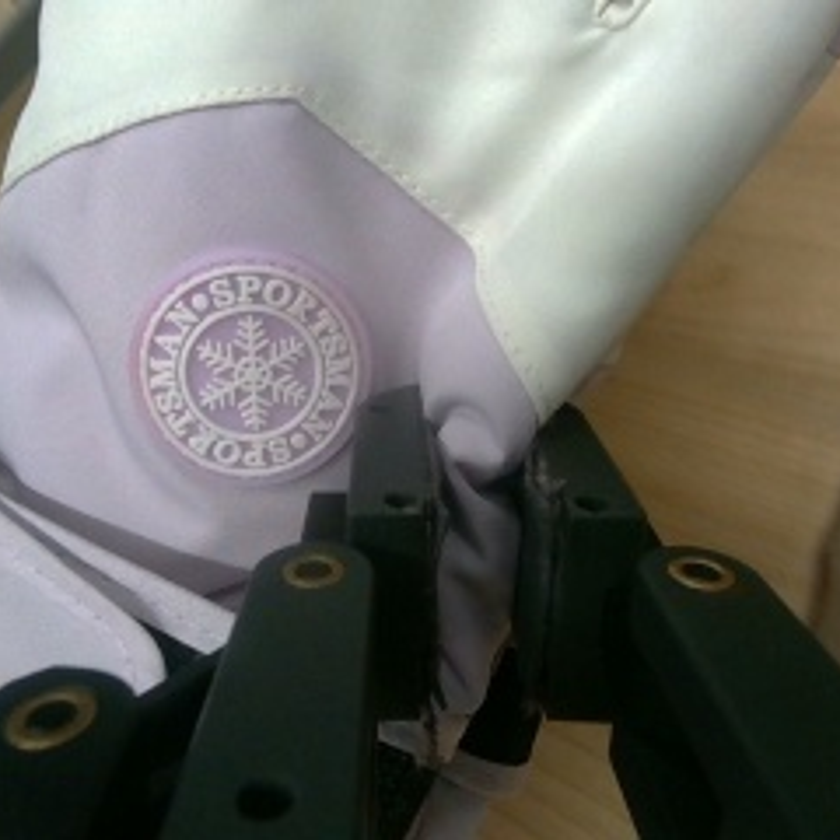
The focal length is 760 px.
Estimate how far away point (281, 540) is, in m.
0.090
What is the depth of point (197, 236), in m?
0.087
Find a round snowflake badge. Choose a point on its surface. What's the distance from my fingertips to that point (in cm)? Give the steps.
Where the fingertips would meet: pixel (447, 463), depth ≈ 11.2 cm
Round snowflake badge: pixel (250, 369), depth ≈ 8.7 cm
Forward = object depth − fingertip depth = 8.7 − 11.2 = -2.5 cm
Right of the fingertips ≈ -2.4 cm
Down from the fingertips ≈ -1.2 cm
Total distance = √(forward² + right² + down²) = √((-2.5)² + (-2.4)² + (-1.2)²) = 3.7 cm
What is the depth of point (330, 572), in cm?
6.9
